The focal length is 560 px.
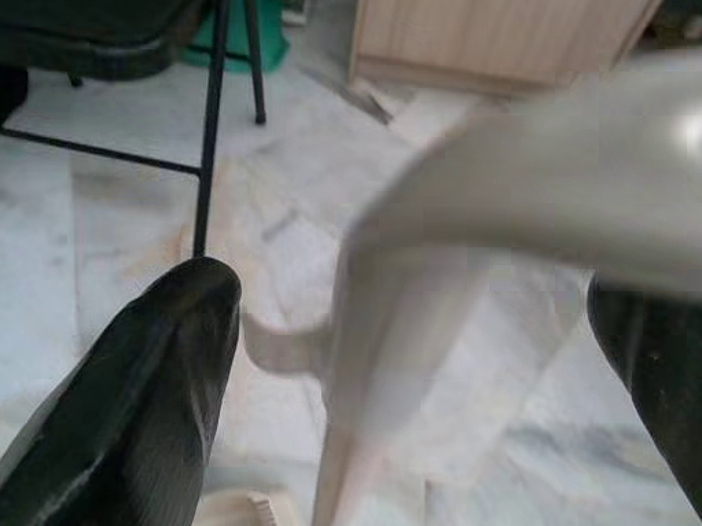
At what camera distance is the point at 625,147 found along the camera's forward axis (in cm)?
7.6

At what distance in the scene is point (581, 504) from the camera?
2.528ft

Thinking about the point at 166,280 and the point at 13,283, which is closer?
the point at 166,280

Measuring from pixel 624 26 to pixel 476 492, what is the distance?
2.919 feet

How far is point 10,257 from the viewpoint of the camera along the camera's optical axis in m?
0.861

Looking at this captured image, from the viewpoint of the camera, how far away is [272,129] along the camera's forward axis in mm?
1098

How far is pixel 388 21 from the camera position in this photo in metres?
1.091

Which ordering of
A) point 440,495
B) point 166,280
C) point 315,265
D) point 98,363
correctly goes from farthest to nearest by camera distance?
point 315,265 → point 440,495 → point 166,280 → point 98,363

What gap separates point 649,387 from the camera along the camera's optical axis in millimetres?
85

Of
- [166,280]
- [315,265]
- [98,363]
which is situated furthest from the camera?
[315,265]

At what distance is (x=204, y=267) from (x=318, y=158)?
0.999 m

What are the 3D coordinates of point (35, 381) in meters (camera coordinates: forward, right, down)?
(0.765, -0.445, 0.166)

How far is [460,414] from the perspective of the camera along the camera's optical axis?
82.0cm

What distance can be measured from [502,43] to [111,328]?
46.32 inches

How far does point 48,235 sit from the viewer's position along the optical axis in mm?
891

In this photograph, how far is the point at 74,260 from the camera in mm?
872

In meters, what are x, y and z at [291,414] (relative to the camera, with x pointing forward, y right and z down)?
(0.781, -0.084, 0.213)

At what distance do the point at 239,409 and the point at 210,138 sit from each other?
0.385 metres

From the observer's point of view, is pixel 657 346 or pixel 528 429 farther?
pixel 528 429

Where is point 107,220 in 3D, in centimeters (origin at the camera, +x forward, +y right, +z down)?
(92.3, -41.2, -7.3)

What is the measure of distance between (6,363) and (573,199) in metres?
0.886

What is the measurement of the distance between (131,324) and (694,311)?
75mm

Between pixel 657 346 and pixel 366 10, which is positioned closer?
pixel 657 346
